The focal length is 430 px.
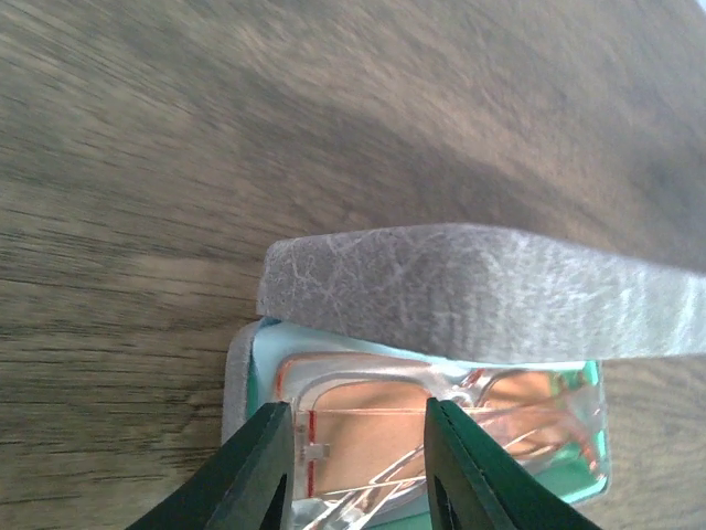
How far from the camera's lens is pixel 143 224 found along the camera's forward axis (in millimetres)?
106

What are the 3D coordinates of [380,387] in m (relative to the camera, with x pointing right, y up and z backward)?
(0.007, -0.035, -0.126)

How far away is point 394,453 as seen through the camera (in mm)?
129

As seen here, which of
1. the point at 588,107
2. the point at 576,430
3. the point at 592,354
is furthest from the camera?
the point at 588,107

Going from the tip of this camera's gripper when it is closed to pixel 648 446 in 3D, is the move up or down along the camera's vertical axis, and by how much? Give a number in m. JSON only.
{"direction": "down", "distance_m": 0.065}

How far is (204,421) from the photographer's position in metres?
0.107

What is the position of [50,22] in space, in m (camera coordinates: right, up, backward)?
(-0.072, 0.058, -0.100)

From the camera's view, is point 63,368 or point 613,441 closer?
point 63,368

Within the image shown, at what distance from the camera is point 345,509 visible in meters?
0.119

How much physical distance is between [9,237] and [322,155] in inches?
3.35

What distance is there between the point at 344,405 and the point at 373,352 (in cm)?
1.7

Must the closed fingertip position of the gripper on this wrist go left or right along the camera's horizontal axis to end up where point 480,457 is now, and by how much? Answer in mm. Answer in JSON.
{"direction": "right", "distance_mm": 18}

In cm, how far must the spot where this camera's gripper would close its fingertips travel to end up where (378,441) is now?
3.5

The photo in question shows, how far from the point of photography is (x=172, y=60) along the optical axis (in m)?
0.116

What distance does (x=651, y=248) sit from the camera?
27.9 centimetres

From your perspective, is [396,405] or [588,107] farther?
[588,107]

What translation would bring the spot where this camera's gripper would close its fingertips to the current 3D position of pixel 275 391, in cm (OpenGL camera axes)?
(-2.1, 0.4, -1.4)

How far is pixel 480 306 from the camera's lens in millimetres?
52

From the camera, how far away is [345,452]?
0.120 m

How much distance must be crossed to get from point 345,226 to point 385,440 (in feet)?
0.219

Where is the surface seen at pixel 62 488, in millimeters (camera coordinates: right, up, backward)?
(-62, -46, -89)

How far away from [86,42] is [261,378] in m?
0.093

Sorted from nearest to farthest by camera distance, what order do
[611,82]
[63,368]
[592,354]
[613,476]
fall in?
[592,354] < [63,368] < [613,476] < [611,82]

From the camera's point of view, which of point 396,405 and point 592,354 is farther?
point 396,405

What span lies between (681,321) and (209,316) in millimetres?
105

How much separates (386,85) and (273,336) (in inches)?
4.09

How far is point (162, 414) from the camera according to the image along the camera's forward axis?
102mm
